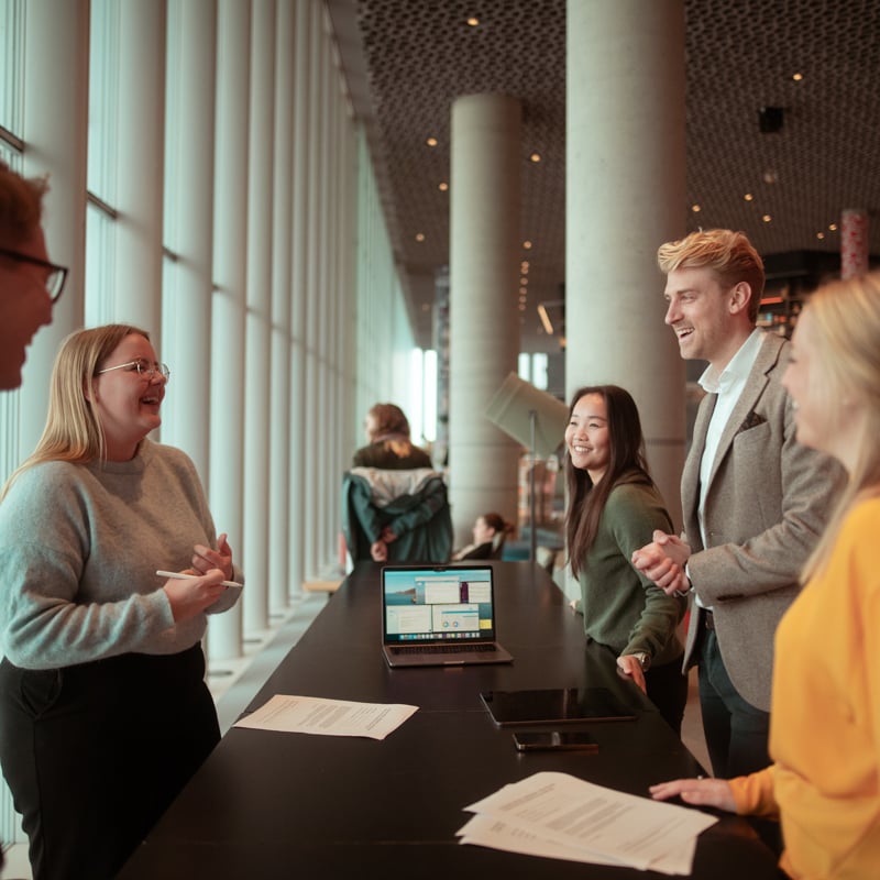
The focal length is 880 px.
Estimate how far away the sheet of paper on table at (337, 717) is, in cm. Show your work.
Edge pixels: (233, 726), (417, 708)
True size parallel to the image plane ≈ 37.8 cm
Apparent size = √((417 - 233)² + (726 - 708)²) = 185 px
Depth = focal length × true size / apparent size = 880 × 37.8 / 185 = 179.8 cm
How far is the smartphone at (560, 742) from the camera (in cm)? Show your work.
Edge pixels: (514, 744), (596, 742)
True size parallel to the image plane ≈ 15.2 cm
Apparent size = √((596 - 514)² + (744 - 742)²) = 82 px
Depth = focal length × true size / apparent size = 880 × 15.2 / 82 = 163.1 cm
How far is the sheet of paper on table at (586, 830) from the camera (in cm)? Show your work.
Edge pixels: (464, 809), (697, 841)
True size parallel to the image plane ≈ 34.2 cm
Apparent size = √((697 - 464)² + (841 - 809)²) = 235 px
Depth = focal length × true size / apparent size = 880 × 34.2 / 235 = 128.1 cm
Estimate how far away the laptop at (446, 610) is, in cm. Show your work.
Edge pixels: (383, 654), (511, 655)
True size parallel to the image plane ≈ 35.3 cm
Apparent size = √((511 - 383)² + (655 - 654)²) = 128 px
Depth = focal length × true size / apparent size = 880 × 35.3 / 128 = 242.7 cm
